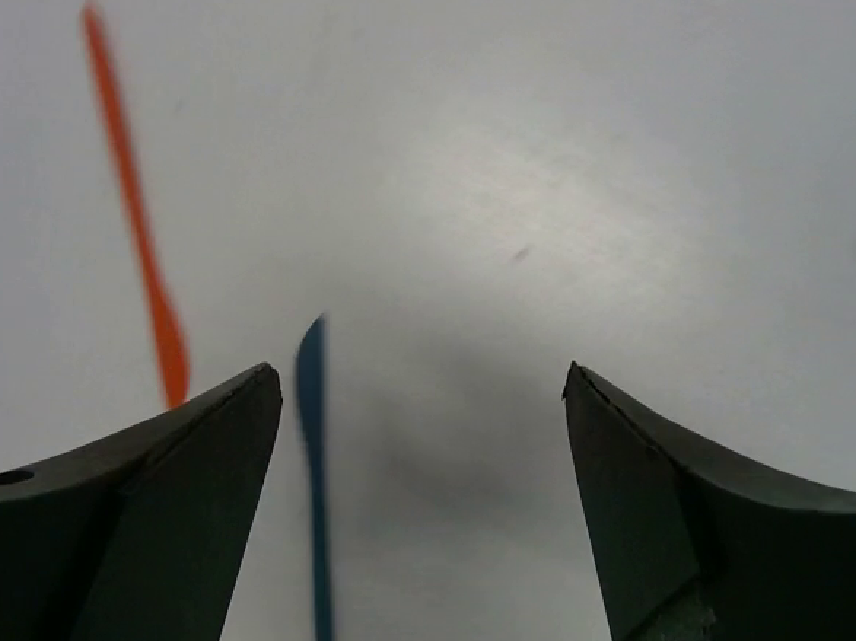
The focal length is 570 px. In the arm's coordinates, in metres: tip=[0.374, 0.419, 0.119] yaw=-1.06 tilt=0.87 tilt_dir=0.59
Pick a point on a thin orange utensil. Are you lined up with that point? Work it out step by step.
Thin orange utensil: at (169, 341)
Going straight down, the gripper lands at: (453, 349)
Offset right in the image: about -0.129 m
Offset up in the image: about 0.001 m
Image right, in the arm's axes = (cos(yaw), sin(yaw)) = (cos(-1.06), sin(-1.06)) = (0.489, -0.872)
Image up, in the arm's axes = (-sin(yaw), cos(yaw)) = (0.872, 0.489)
Move = offset right * image right + offset up * image up = -0.129 * (0.489, -0.872) + 0.001 * (0.872, 0.489) = (-0.062, 0.113) m
Goal = tip + move = (0.374, 0.419) + (-0.062, 0.113) = (0.312, 0.532) m
Length of the move = sqrt((-0.062)^2 + 0.113^2) = 0.129 m
Lined up (within 0.02 m)? 0.129 >= 0.02, so no
